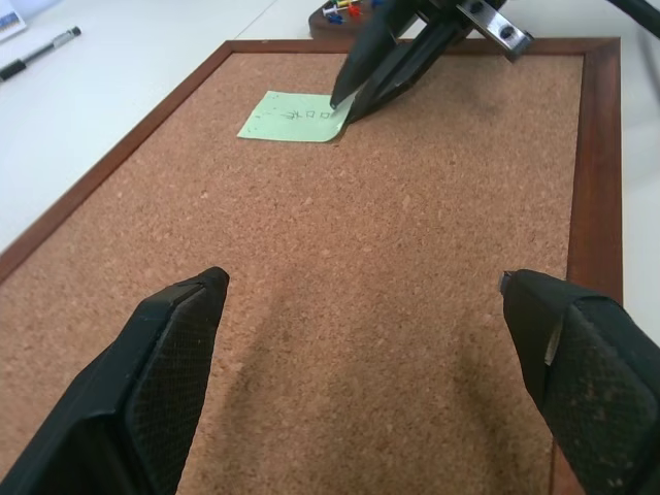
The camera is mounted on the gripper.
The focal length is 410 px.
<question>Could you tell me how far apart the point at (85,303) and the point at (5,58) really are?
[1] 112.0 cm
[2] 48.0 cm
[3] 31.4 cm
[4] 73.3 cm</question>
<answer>2</answer>
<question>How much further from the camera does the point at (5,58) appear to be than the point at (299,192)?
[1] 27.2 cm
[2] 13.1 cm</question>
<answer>1</answer>
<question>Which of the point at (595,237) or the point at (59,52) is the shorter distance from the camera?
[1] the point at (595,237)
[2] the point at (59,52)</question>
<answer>1</answer>
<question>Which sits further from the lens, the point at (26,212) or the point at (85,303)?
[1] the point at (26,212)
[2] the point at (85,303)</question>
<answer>1</answer>
